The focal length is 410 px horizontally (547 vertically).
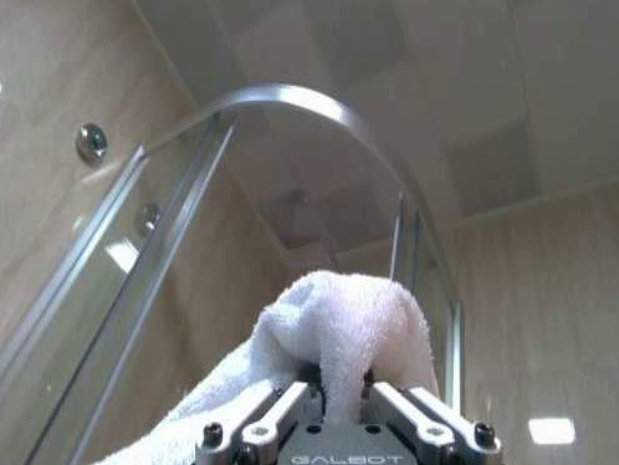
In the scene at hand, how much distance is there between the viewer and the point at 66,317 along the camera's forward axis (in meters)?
1.14

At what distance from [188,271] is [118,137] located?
0.43m

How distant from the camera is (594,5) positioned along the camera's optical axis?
43.52 inches

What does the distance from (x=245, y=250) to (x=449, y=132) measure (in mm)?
899

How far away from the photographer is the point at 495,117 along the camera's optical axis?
133.8cm

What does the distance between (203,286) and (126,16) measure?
79.3 centimetres

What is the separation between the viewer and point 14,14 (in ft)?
4.06

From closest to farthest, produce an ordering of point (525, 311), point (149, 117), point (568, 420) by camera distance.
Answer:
point (568, 420) → point (525, 311) → point (149, 117)

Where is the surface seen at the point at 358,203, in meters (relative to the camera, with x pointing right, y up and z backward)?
(0.201, 0.089, -1.640)

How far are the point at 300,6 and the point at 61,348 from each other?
104.6 cm

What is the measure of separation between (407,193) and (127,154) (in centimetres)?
97.4

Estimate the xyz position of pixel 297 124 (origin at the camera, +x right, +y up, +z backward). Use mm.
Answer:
(-42, 298, -1502)

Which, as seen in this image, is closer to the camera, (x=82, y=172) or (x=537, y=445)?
(x=537, y=445)

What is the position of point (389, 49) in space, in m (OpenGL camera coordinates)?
(0.261, 0.446, -1.317)

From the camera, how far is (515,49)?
121.6 centimetres

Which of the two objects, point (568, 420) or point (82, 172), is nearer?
point (568, 420)

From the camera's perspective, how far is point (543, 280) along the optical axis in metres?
1.28

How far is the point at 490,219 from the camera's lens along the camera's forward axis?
1536 millimetres

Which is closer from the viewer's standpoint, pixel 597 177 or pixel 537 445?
pixel 537 445

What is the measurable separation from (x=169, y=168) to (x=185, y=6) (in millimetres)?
433

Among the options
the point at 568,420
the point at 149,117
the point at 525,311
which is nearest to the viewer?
the point at 568,420

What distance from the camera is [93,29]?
4.712ft

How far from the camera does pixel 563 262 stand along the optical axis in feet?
4.20
